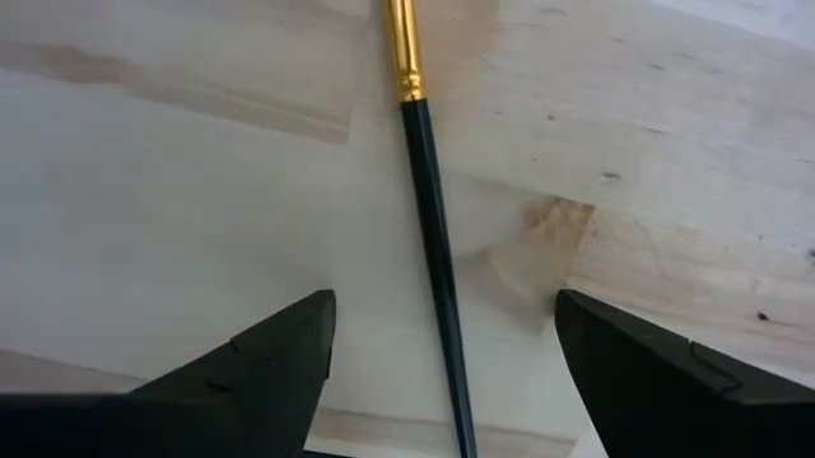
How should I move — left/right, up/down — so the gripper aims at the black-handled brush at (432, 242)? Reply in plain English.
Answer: The sideways and vertical offset from the gripper's axis to the black-handled brush at (432, 242) is 0.5 cm left and 1.8 cm up.
